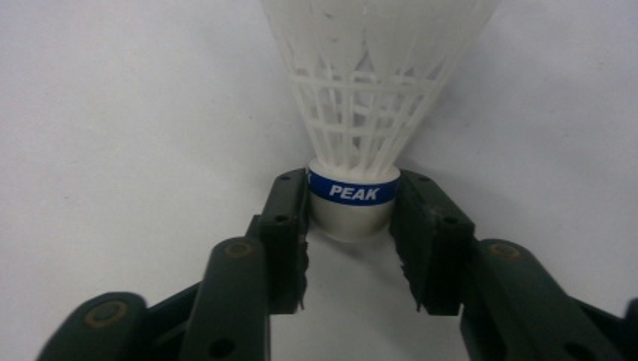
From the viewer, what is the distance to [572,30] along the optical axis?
0.325ft

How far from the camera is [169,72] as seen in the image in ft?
0.354

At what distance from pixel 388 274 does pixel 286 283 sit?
0.055 m

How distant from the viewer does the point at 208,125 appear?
0.109 metres

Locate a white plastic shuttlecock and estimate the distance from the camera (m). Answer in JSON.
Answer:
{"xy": [361, 97], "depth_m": 0.060}

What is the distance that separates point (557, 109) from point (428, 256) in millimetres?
73

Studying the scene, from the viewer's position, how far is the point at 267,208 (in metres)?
0.073

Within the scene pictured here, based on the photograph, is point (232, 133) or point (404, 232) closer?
point (404, 232)

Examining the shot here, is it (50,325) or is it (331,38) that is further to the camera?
(50,325)

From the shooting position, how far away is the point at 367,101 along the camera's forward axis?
0.060 m

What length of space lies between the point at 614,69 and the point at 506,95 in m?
0.033

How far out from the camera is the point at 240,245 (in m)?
0.067

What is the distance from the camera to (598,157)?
0.340ft

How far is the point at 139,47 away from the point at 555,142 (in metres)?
0.139

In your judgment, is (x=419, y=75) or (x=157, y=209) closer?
(x=419, y=75)

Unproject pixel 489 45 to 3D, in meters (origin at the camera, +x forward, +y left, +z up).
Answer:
(0.101, -0.053, 0.042)

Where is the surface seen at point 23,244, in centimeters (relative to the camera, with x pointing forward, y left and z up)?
(11.9, 10.8, -2.4)

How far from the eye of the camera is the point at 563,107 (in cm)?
10.2
